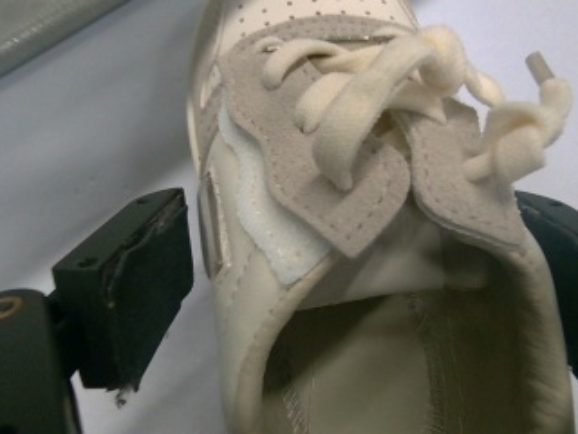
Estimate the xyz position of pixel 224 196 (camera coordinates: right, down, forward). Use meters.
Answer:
(-0.011, -0.004, 0.068)

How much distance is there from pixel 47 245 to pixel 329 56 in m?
0.107

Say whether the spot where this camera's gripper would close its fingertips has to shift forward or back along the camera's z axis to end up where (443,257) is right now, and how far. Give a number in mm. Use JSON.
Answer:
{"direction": "back", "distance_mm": 41}

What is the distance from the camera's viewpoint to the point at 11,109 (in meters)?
0.137

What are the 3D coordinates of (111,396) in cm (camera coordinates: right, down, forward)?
(-5.2, 5.3, 12.0)

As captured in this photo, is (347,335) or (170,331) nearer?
(347,335)

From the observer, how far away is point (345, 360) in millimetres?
94

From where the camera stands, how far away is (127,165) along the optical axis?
0.134 metres

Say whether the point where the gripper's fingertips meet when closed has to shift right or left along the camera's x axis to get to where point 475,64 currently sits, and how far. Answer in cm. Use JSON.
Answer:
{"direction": "right", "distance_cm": 5.8}

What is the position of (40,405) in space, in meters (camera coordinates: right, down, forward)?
(-0.032, 0.024, 0.053)

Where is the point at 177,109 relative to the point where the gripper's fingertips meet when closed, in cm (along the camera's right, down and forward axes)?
(-5.1, -3.2, 3.1)

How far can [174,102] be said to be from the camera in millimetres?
139

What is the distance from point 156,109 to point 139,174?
24mm

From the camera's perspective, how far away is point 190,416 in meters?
0.118

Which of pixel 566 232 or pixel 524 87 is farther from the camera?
pixel 524 87

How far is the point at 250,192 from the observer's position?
6.3 centimetres

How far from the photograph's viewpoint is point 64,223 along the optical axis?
0.129 m

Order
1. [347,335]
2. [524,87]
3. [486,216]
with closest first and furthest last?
[486,216]
[347,335]
[524,87]

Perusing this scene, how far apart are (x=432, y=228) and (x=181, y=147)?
0.097 metres

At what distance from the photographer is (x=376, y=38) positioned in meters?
0.076

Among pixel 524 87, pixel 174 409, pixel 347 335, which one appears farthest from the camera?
pixel 524 87

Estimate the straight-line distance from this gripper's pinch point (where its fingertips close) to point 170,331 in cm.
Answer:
6.5

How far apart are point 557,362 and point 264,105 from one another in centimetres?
6.6

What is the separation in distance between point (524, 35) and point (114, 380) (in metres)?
0.177

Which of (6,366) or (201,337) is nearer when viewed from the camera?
(6,366)

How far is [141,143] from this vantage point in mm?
135
